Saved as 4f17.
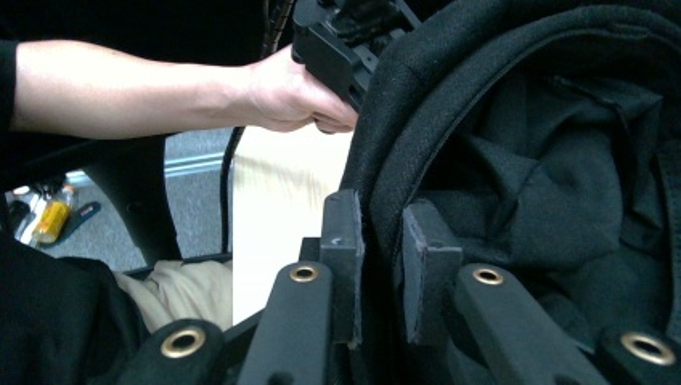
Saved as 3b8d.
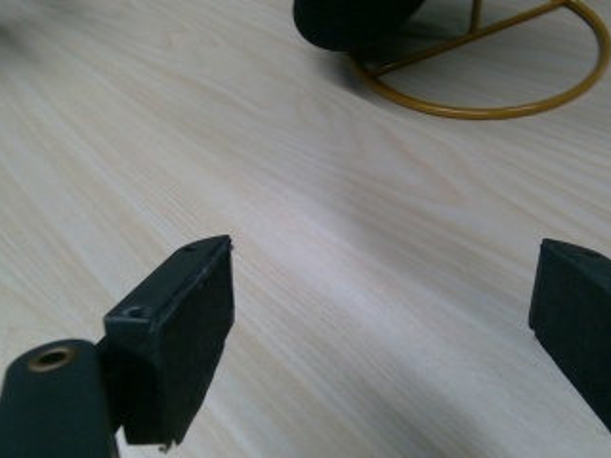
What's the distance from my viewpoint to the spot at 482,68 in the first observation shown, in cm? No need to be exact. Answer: 9
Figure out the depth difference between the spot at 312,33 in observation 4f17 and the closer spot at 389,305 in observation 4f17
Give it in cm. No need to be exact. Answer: 9
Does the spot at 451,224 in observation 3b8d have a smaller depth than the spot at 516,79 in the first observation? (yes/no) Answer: no
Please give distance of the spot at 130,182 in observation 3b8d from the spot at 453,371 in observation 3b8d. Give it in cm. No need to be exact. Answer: 18
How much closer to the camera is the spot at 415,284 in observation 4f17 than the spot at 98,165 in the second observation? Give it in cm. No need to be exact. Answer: 16
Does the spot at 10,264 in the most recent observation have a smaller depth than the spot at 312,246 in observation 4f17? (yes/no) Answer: no
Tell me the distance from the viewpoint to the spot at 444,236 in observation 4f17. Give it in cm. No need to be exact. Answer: 8
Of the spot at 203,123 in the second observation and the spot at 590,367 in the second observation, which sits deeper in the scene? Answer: spot at 203,123 in the second observation
